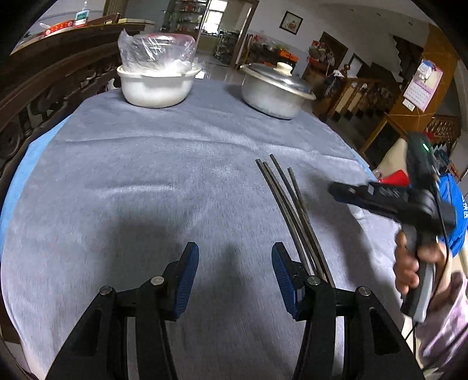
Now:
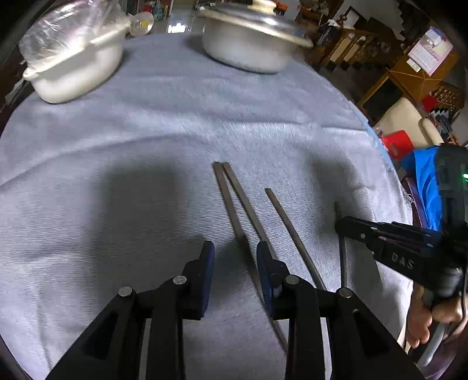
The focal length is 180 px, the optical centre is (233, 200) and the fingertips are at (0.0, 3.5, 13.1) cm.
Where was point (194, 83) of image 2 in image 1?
[241, 118]
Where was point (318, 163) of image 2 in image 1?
[318, 174]
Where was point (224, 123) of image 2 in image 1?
[262, 142]
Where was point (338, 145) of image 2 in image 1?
[332, 166]
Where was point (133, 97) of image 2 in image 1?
[203, 118]
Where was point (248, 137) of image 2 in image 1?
[276, 152]
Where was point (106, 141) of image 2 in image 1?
[191, 137]
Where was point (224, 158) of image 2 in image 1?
[264, 160]
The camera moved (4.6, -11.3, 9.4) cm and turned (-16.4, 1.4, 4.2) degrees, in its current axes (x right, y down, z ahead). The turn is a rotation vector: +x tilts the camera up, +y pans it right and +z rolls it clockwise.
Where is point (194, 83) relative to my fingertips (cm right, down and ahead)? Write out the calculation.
Match in image 1: (241, 118)
Lens distortion: too large to triangulate
Estimated depth ~ 21.2 cm
Right of the camera ~ -5.5 cm
Down from the camera ~ -16.7 cm
Offset = (right, down, depth) - fingertips = (-5.5, -16.7, 21.2) - (0.0, 3.5, 13.1) = (-5.5, -20.2, 8.1) cm
Between the fingers? no
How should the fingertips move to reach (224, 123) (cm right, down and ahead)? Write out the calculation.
Match in image 1: (262, 142)
Lens distortion: small
With the camera's turn undone = (262, 142) rotated by (16.4, -1.4, -4.2) degrees = (255, 76)
Parallax in y = 76 - 123 = -47 px
Pixels from centre = 76 - 200 = -124 px
Depth = (focal length * move down - pixels from centre * move ahead) / parallax = (180 * (-11.3) - (-124) * 9.4) / (-47) = (-2034 - (-1165.6)) / (-47) = -868.4 / (-47) = 18.5 cm
Right of the camera ~ -1.0 cm
Down from the camera ~ -8.5 cm
Offset = (right, down, depth) - fingertips = (-1.0, -8.5, 18.5) - (0.0, 3.5, 13.1) = (-1.0, -12.0, 5.4) cm
Between the fingers? no
